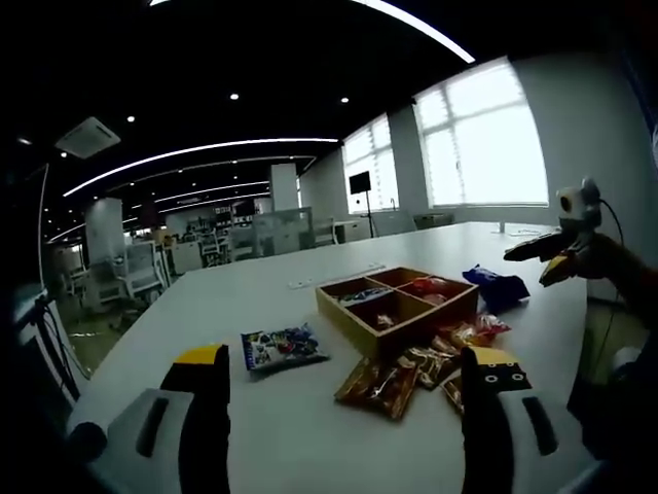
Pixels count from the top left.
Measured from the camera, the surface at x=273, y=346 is 0.25 metres away.
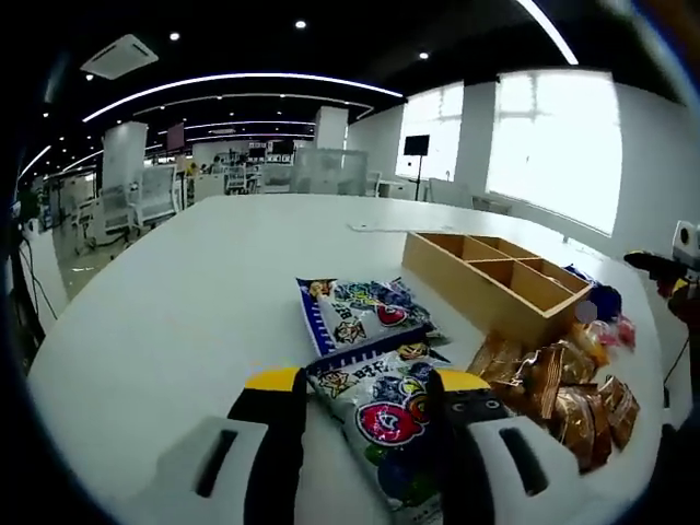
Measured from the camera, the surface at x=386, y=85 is 3.45 metres away.
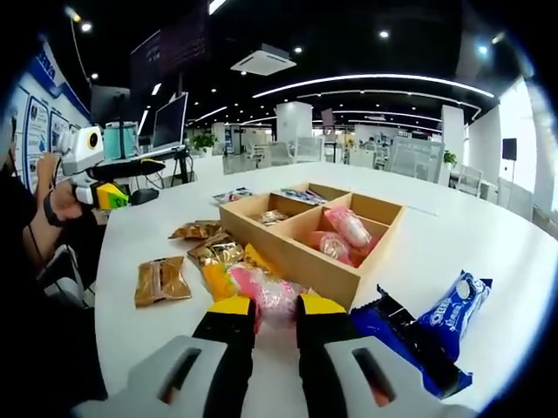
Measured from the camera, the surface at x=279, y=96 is 4.72 metres away.
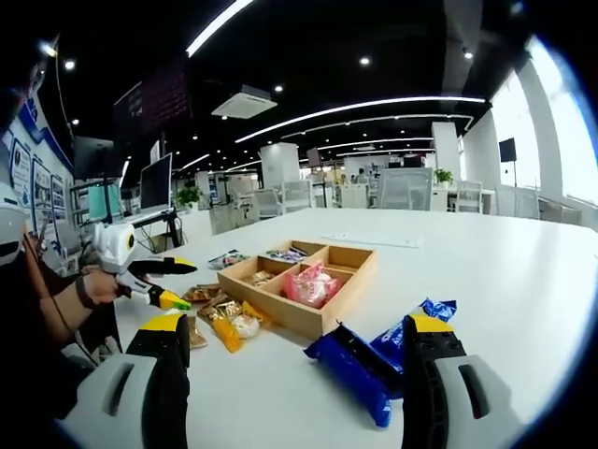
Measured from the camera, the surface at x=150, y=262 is 0.28 metres away.
